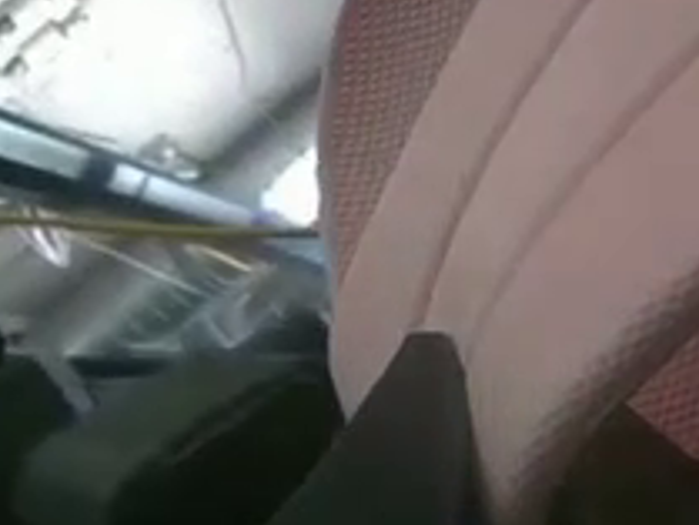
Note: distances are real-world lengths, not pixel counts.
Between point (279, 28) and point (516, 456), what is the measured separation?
3.95 metres

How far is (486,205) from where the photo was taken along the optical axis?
0.11 metres

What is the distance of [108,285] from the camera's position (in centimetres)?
477.4

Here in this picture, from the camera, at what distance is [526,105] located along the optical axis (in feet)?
0.36

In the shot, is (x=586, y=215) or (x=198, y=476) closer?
(x=586, y=215)

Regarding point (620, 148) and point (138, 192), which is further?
point (138, 192)

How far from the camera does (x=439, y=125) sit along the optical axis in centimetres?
12.4

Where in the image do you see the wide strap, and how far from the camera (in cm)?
[657, 245], 8.5 cm

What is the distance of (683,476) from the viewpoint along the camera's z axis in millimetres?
74

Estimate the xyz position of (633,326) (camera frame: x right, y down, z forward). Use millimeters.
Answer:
(22, 5, 84)

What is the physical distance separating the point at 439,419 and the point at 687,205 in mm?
26

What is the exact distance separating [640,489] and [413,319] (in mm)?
49

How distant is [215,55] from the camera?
12.357 ft

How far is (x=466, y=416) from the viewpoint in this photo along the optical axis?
0.288 ft

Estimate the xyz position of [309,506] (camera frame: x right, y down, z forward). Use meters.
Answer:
(-0.002, 0.015, 0.070)

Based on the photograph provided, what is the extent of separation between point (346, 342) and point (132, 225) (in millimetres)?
2789

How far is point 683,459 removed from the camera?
77 millimetres

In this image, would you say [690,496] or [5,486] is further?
[5,486]
